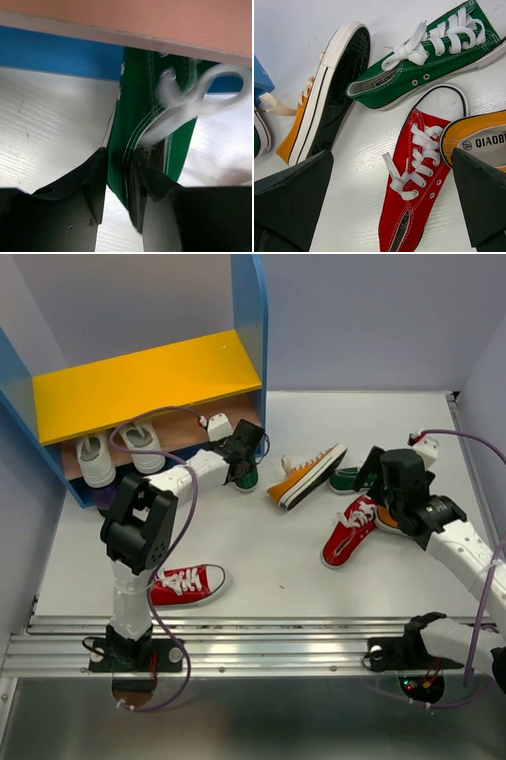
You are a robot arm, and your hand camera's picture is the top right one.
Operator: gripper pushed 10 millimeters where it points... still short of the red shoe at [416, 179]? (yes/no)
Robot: yes
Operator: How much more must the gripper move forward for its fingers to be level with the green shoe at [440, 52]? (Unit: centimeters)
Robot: 14.7 centimeters or so.
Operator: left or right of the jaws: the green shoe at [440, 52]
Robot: Confirmed: right.
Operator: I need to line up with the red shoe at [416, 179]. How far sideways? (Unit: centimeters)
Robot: My estimate is 2.6 centimeters to the right.
